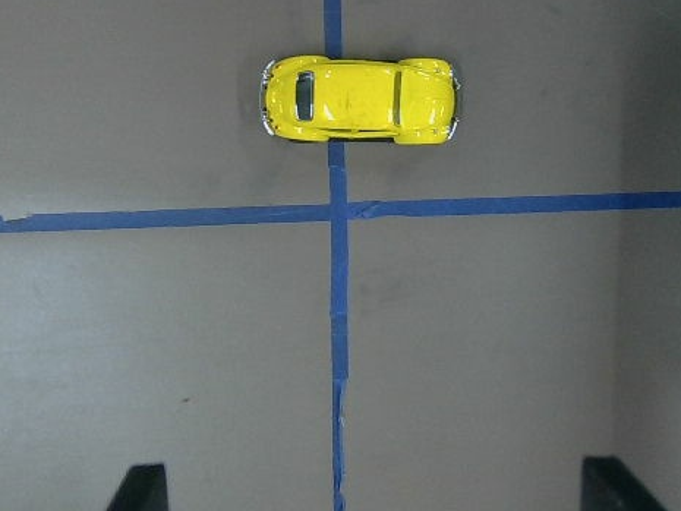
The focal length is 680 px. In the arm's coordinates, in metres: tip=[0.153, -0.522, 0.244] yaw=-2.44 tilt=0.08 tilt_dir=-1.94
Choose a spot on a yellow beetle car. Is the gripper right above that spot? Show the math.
Yellow beetle car: pixel (318, 98)
Going straight down, the gripper lands at: (311, 305)
Error right in the picture ≈ 0.003 m
Error up in the picture ≈ 0.118 m
Picture right, in the arm's axes = (cos(yaw), sin(yaw)) = (cos(-2.44), sin(-2.44)) = (-0.764, -0.645)
Picture up, in the arm's axes = (-sin(yaw), cos(yaw)) = (0.645, -0.764)
Move = error right × picture right + error up × picture up = 0.003 × (-0.764, -0.645) + 0.118 × (0.645, -0.764) = (0.074, -0.092) m
Target = tip + move = (0.153, -0.522) + (0.074, -0.092) = (0.227, -0.614) m
Length of the move = √(0.074² + (-0.092)²) = 0.118 m
Lined up (within 0.02 m)? 0.118 ≥ 0.02, so no
